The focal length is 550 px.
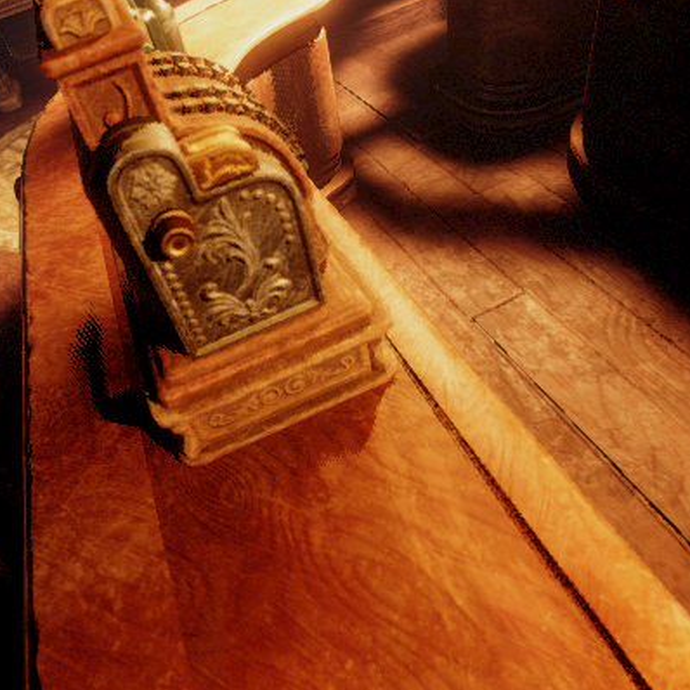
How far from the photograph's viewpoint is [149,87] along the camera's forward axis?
570mm

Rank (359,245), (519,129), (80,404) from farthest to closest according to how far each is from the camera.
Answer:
(519,129) > (359,245) > (80,404)

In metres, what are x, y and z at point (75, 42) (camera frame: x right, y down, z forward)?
(-0.29, -0.32, 0.52)

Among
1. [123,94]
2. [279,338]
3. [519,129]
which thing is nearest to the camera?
[123,94]

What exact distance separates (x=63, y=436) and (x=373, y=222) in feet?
6.74

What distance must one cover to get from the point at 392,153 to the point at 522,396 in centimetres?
167

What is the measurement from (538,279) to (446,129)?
4.14 feet

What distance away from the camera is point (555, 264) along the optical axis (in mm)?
2382

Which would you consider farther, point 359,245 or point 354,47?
point 354,47

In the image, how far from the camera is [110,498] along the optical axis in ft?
2.69

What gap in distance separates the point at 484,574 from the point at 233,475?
356mm

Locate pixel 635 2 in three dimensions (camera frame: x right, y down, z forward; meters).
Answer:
(0.99, -1.19, 1.98)

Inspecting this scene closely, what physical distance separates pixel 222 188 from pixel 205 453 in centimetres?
42

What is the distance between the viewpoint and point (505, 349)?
213 centimetres

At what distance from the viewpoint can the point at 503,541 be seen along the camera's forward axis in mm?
744

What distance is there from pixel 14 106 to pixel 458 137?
397 centimetres

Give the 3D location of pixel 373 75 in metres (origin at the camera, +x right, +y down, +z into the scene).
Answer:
(0.19, -1.86, 3.70)

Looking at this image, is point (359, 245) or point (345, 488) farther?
point (359, 245)

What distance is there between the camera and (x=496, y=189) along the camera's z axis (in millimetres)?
2743

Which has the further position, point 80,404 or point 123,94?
point 80,404

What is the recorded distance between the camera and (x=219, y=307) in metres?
0.74

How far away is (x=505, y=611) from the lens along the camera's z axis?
0.70 meters

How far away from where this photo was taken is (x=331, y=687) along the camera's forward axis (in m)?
0.66
